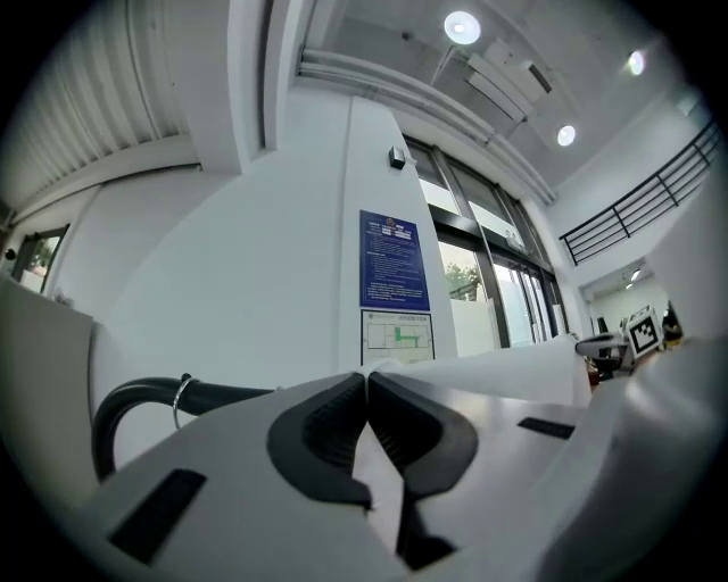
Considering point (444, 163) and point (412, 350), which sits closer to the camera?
point (412, 350)

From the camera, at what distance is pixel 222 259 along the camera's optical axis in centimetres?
50.0

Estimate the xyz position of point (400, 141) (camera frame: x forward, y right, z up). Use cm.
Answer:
(122.6, 32.3, 131.8)

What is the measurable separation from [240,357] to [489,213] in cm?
327.7

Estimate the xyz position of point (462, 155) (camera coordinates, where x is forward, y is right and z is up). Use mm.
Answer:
(2379, 1765, 2439)

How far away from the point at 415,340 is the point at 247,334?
0.570 m

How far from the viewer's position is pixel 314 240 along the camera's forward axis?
629 millimetres

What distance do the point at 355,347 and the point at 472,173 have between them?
12.624ft

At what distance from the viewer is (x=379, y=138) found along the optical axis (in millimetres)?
1126

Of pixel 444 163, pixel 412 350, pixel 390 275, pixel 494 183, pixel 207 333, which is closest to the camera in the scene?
pixel 207 333

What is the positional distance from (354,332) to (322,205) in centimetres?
55.8

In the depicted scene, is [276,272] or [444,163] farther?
[444,163]

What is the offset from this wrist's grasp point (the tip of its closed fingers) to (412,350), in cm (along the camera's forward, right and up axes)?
(48.4, 16.6, -16.8)

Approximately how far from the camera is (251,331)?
46.1 centimetres

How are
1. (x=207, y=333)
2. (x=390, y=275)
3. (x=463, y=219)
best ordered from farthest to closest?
(x=463, y=219) > (x=390, y=275) > (x=207, y=333)

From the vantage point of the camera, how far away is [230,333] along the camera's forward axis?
0.437m

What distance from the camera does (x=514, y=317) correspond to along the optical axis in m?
1.468

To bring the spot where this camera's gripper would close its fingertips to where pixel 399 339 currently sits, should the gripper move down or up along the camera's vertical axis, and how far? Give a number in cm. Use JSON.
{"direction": "down", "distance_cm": 12.3}

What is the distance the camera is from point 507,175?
2.617m

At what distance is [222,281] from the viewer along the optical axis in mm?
478

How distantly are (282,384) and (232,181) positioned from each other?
900 mm

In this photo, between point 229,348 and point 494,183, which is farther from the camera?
point 494,183

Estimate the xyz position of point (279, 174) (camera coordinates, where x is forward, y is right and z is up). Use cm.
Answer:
(70.3, -42.0, 57.1)

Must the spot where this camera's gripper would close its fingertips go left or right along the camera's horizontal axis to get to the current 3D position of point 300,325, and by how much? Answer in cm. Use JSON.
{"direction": "left", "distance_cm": 20.6}

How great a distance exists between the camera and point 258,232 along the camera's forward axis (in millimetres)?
575

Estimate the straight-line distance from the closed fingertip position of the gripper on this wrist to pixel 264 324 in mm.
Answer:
488

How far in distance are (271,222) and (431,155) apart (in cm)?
288.6
